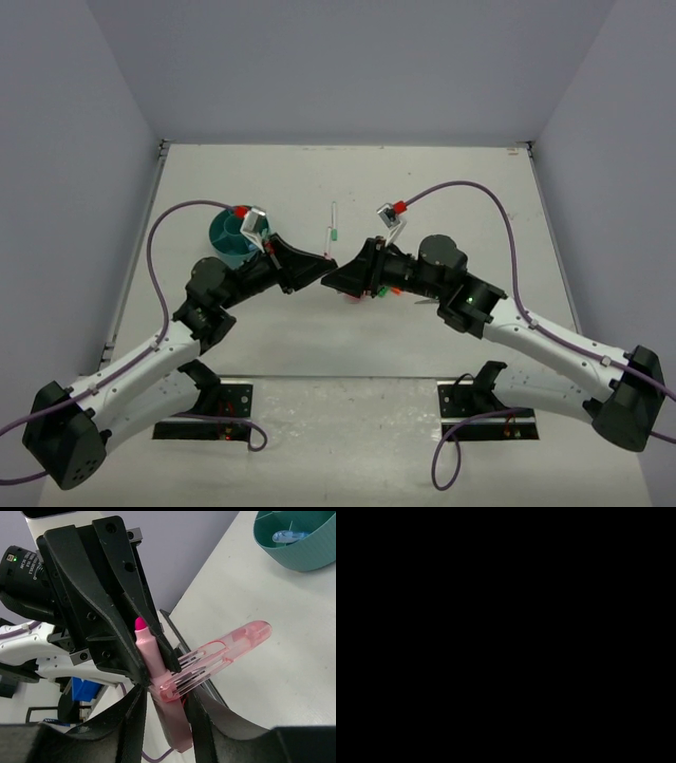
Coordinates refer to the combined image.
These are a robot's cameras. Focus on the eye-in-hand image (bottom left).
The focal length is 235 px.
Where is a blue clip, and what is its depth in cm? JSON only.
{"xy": [290, 536], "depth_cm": 31.5}
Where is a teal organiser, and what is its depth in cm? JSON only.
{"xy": [308, 545], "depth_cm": 32.2}
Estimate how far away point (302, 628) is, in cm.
37.3
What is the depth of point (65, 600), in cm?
16.5
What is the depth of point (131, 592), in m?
0.14
